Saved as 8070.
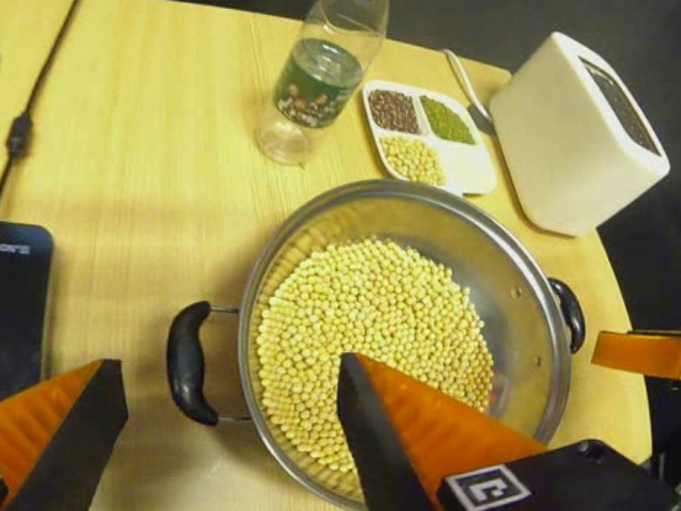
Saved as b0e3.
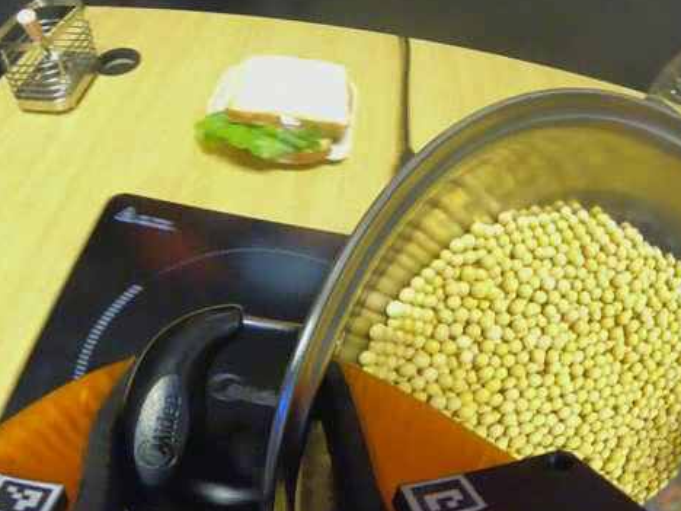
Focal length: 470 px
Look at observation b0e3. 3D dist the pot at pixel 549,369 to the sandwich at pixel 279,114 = 0.303 m
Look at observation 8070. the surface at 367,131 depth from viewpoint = 0.484 m
